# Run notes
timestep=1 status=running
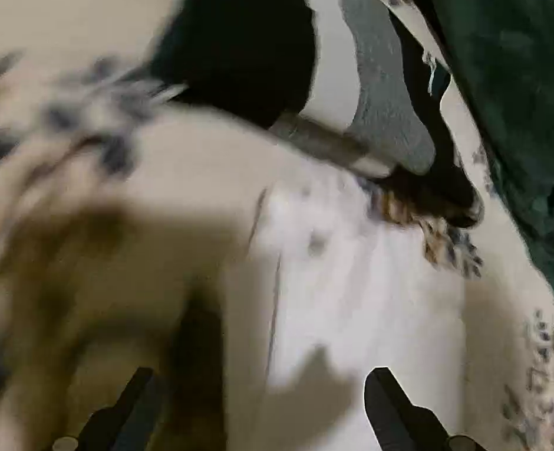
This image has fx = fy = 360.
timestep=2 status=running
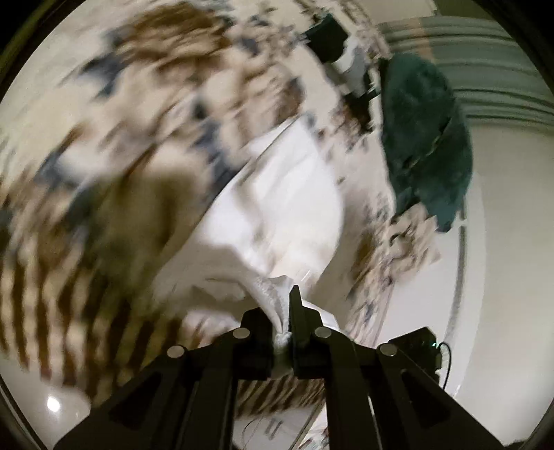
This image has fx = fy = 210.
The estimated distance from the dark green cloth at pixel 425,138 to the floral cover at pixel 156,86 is 85 centimetres.
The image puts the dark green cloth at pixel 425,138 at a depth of 60 centimetres.
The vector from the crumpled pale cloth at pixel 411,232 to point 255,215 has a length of 66 centimetres.
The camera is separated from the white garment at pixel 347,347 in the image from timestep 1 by 19 centimetres.
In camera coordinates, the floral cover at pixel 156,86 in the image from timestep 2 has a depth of 13 centimetres.
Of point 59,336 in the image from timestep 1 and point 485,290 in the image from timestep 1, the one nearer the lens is point 59,336 in the image from timestep 1.
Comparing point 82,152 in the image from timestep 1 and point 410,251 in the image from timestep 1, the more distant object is point 410,251 in the image from timestep 1.
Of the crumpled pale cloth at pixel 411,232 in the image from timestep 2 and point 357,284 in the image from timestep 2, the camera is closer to point 357,284 in the image from timestep 2.
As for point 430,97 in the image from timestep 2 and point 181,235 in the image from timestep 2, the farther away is point 430,97 in the image from timestep 2.
